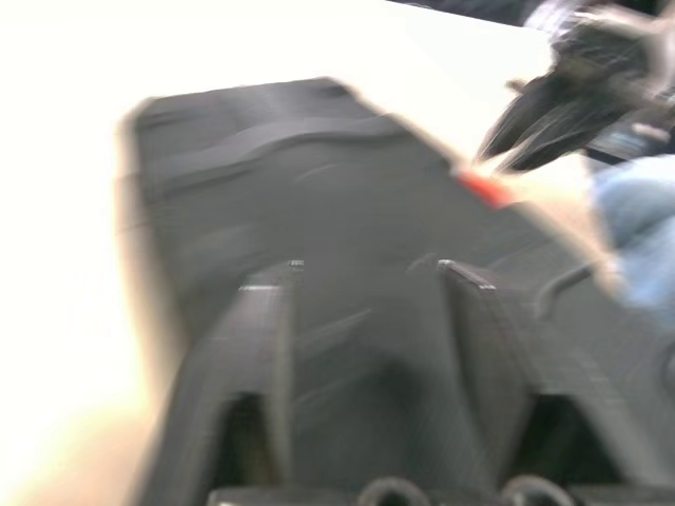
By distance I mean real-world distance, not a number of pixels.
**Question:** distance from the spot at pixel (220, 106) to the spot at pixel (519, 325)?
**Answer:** roughly 9.3 in

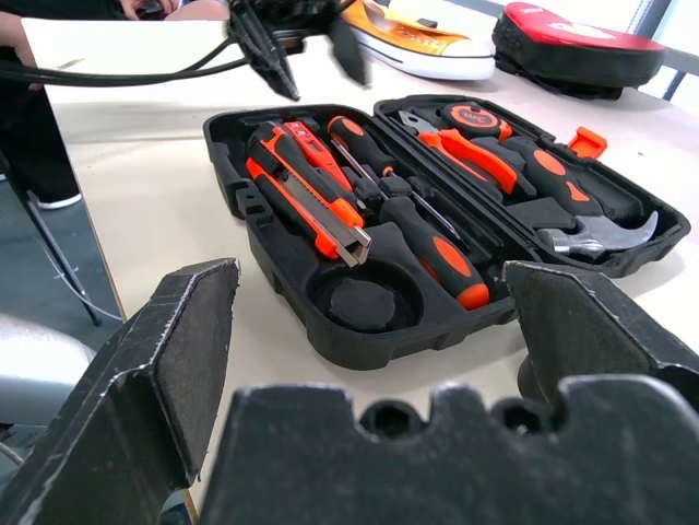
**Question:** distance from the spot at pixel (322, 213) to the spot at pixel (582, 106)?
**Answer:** roughly 20.2 in

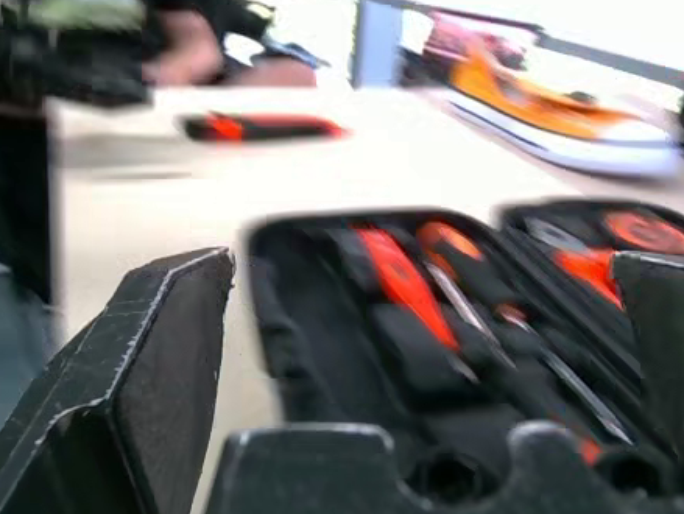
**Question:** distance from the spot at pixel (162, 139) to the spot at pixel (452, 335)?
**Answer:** roughly 13.8 in

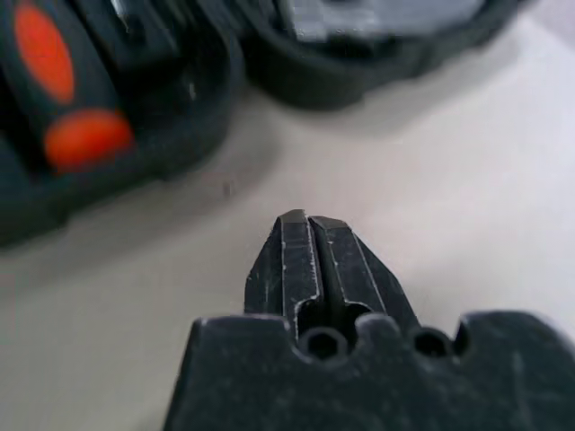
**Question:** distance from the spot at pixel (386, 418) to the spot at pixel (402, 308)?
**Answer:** roughly 0.9 in

